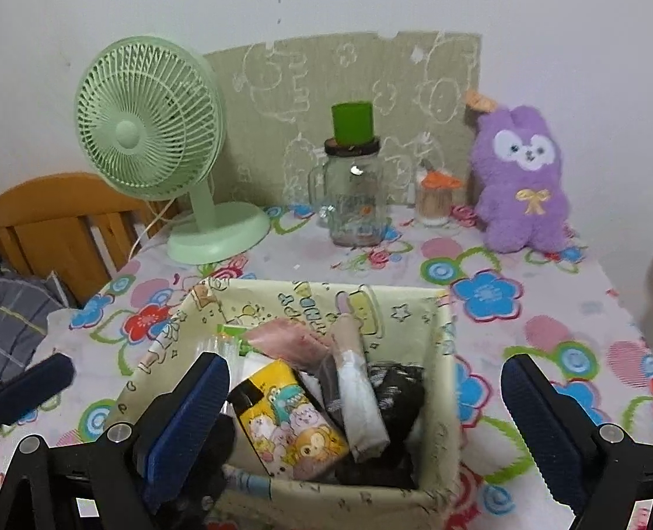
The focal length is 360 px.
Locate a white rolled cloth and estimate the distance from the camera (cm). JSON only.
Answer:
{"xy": [362, 402], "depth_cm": 19.2}

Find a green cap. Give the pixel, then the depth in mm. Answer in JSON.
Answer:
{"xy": [353, 123], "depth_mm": 401}

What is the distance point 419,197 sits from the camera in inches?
19.60

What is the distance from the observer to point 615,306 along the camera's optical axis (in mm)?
313

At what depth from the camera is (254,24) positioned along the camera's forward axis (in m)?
0.459

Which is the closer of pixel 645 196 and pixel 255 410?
pixel 255 410

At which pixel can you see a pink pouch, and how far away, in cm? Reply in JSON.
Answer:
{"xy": [290, 340], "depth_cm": 23.2}

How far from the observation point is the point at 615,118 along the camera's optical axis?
411mm

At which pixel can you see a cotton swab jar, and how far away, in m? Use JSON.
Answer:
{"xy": [433, 197], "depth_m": 0.483}

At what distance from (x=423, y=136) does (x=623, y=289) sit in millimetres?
555

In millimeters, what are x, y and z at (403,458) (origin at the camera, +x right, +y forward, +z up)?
(45, 195, -120)

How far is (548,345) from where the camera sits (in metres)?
0.292

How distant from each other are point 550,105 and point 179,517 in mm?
613

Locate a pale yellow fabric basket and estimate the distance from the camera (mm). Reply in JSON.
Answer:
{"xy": [443, 366], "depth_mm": 186}

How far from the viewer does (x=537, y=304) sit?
34.2 centimetres

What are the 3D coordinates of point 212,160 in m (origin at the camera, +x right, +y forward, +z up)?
(-0.138, 0.402, 0.124)

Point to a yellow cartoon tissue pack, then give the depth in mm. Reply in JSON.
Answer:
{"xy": [296, 418], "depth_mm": 192}

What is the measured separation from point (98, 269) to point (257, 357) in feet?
2.565

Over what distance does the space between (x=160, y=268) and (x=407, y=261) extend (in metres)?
0.351

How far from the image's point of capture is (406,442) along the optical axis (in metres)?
0.211

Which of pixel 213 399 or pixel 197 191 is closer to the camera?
pixel 213 399

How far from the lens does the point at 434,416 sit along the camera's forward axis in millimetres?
180

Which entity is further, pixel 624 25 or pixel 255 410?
pixel 624 25
